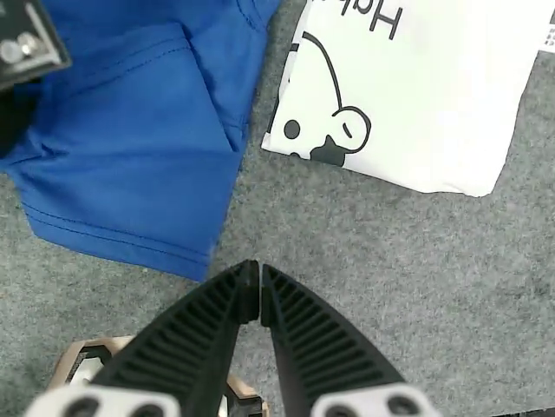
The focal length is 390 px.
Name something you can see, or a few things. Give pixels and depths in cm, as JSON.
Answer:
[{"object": "blue shirt", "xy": [131, 148], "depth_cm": 22.6}, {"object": "white shirt", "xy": [416, 95], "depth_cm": 23.8}, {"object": "tan base plate", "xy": [62, 371], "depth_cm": 25.3}]

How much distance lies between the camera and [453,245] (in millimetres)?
277

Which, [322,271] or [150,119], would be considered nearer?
[150,119]

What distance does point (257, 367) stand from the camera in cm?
27.0

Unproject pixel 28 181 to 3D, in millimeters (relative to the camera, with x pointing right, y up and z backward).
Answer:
(-145, 16, -220)

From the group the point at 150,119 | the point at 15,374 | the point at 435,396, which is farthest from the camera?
the point at 435,396

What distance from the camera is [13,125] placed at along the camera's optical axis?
0.203 m

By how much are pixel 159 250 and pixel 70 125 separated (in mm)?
87

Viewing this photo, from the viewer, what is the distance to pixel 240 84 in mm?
224

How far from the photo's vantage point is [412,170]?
24.5 centimetres

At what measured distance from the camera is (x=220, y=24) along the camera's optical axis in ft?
0.689

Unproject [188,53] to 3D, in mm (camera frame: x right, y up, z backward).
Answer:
(-53, 85, -214)

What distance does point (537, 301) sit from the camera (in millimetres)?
295

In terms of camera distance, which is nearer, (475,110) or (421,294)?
(475,110)

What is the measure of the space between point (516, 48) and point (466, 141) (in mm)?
60

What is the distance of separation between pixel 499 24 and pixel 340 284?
187 mm

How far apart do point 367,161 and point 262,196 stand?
2.73 inches

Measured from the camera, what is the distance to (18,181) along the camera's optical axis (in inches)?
8.68
